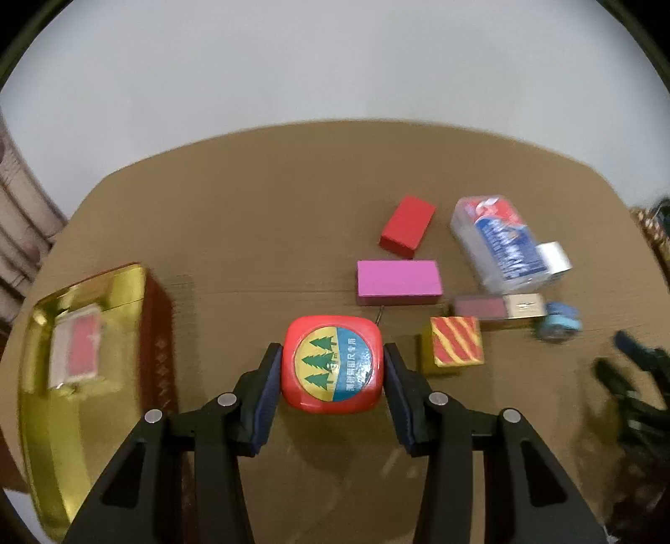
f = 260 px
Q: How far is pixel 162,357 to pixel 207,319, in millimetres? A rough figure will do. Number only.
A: 47
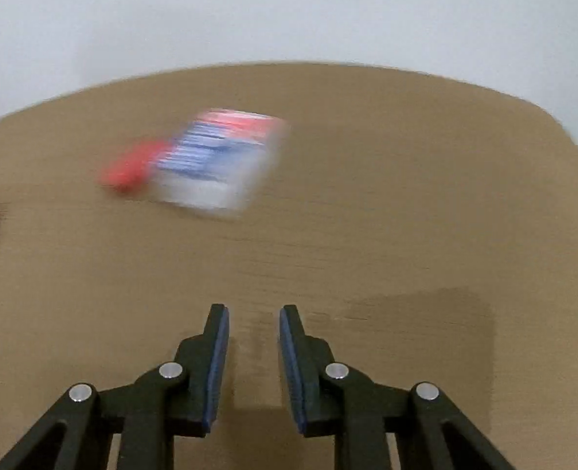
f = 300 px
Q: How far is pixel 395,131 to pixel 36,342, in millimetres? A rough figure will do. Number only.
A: 379
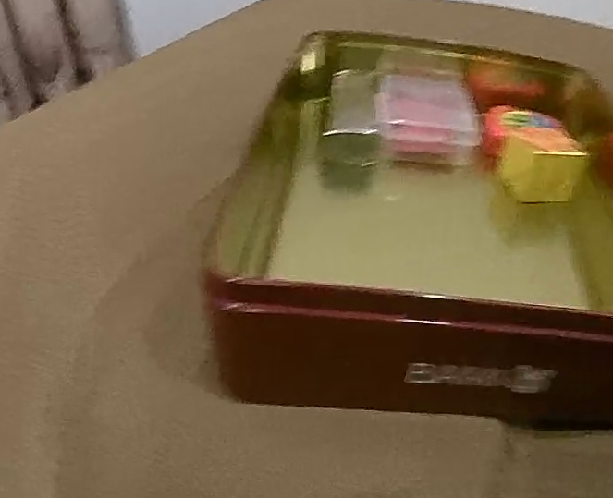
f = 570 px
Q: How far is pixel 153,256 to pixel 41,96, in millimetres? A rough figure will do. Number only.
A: 699
